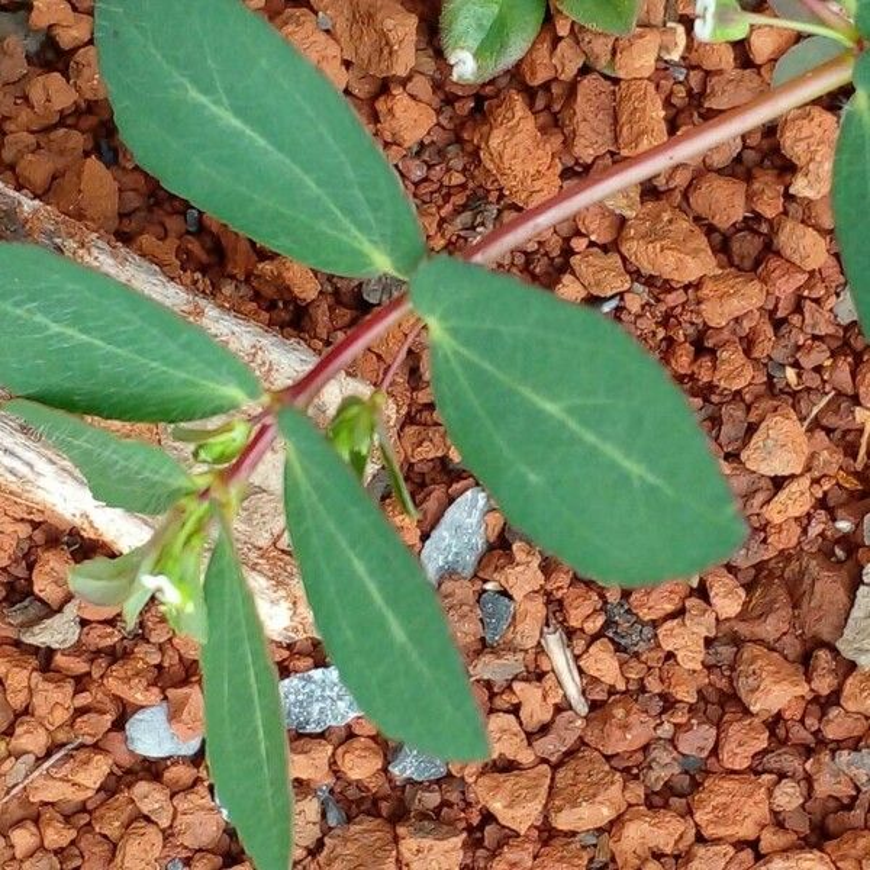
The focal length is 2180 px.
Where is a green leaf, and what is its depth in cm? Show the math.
Location: (374, 603)
Opposite edges: (282, 412), (453, 757)
Apparent span = sqrt((453 - 282)**2 + (757 - 412)**2) = 385 px
Actual span ~ 2.6 cm
Depth = focal length * actual span / apparent span = 2180 * 2.6 / 385 = 14.7 cm
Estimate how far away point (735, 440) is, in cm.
21.4
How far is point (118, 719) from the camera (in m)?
0.216
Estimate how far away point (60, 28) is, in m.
0.217
